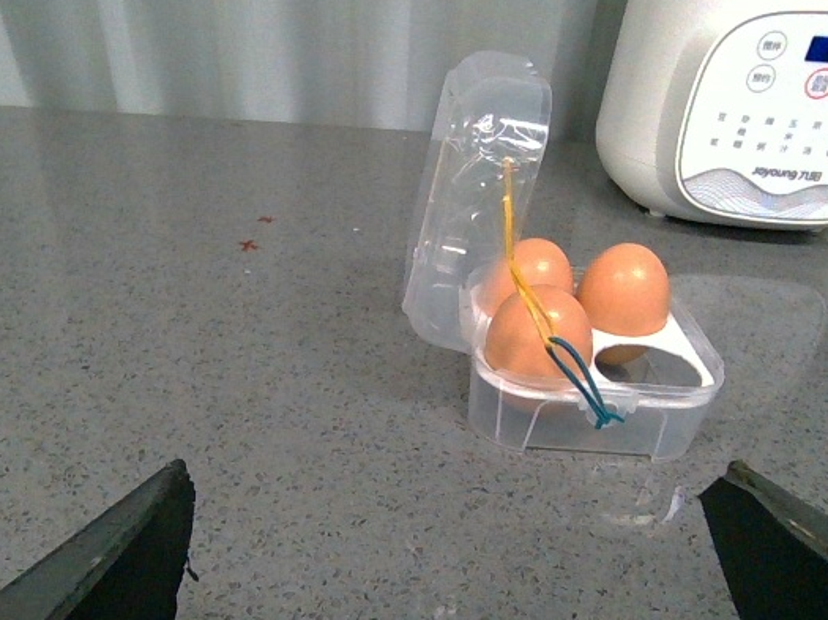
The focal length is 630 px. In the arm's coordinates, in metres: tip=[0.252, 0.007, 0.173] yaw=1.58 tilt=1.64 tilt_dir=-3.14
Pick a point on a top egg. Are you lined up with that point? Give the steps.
Top egg: at (623, 294)
Where the gripper would land if lowered straight down: below the picture
Offset right in the picture ≈ 0.098 m
Offset up in the picture ≈ 0.183 m
Picture right, in the arm's axes = (cos(yaw), sin(yaw)) = (cos(1.58), sin(1.58)) = (-0.009, 1.000)
Picture up, in the arm's axes = (-sin(yaw), cos(yaw)) = (-1.000, -0.009)
Move = offset right · picture right + offset up · picture up = 0.098 · (-0.009, 1.000) + 0.183 · (-1.000, -0.009) = (-0.184, 0.096) m
New position = tip + move = (0.252, 0.007) + (-0.184, 0.096) = (0.068, 0.103) m
Length of the move = √((-0.184)² + 0.096²) = 0.208 m
Lined up (within 0.02 m)? 0.208 ≥ 0.02, so no
